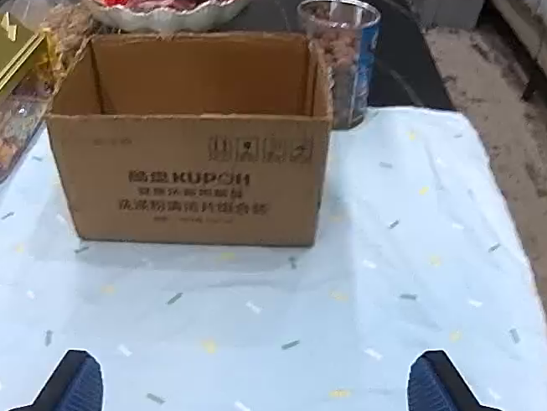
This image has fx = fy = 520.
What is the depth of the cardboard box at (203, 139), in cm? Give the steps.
Real size ≈ 22.7 cm
Edge pixels: (49, 139), (328, 139)
Size in pixels = 328 - 49 = 279 px
Distance = focal length × real size / size in pixels = 520 × 22.7 / 279 = 42.3 cm
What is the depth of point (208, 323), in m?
0.434
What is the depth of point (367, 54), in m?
0.567
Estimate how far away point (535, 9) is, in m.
1.241
